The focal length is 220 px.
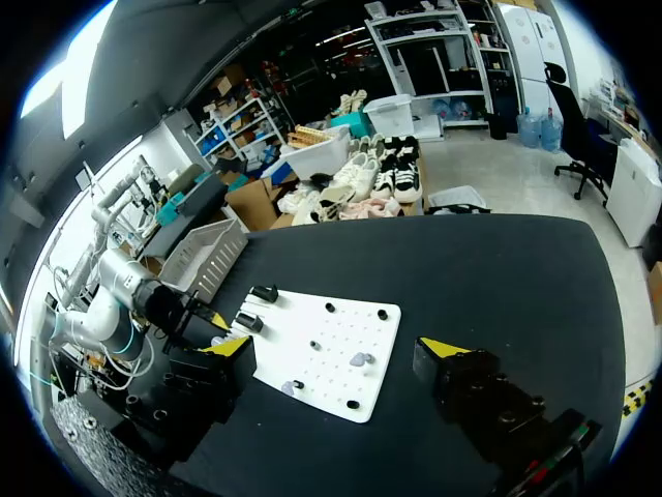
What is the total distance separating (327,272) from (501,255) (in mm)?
292

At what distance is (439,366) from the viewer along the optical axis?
6.9 centimetres

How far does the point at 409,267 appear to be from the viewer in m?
0.320

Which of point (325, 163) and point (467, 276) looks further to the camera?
point (325, 163)

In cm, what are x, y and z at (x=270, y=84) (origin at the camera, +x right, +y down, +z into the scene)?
(-97.3, -262.7, 237.4)

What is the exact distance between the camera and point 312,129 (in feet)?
3.967

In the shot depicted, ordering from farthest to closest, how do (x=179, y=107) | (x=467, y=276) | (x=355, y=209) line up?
(x=179, y=107) > (x=355, y=209) > (x=467, y=276)

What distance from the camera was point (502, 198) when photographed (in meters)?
1.265

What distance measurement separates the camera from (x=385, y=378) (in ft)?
0.748

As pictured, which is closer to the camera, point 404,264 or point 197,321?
point 404,264

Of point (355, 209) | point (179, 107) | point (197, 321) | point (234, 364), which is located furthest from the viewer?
point (179, 107)

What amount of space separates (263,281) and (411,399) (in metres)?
0.358

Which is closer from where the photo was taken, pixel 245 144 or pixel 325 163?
pixel 325 163

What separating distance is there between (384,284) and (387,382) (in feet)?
0.476

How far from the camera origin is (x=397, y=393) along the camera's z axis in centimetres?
21.0

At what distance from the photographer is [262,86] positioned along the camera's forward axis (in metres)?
2.327

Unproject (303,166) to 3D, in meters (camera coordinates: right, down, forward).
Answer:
(-0.196, -0.574, 1.239)

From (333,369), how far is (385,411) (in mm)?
86

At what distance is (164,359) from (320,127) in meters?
1.798

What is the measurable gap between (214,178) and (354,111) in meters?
1.097

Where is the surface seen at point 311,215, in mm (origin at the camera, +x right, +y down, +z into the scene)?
(-97, -181, 879)

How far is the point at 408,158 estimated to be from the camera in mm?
869

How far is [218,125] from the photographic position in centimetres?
314.3
